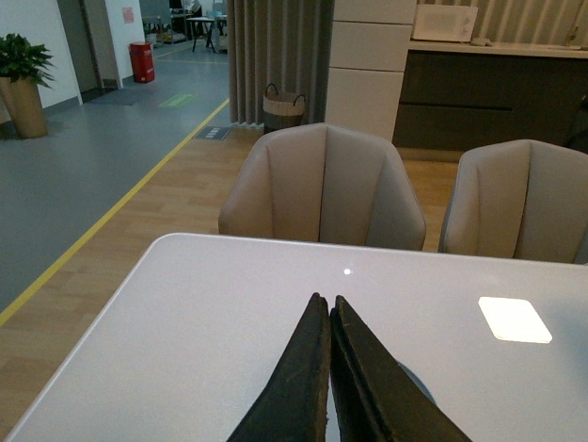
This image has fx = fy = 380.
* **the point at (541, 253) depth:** 913 mm.
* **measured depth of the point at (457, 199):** 846 mm.
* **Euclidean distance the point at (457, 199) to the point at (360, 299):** 373 mm.
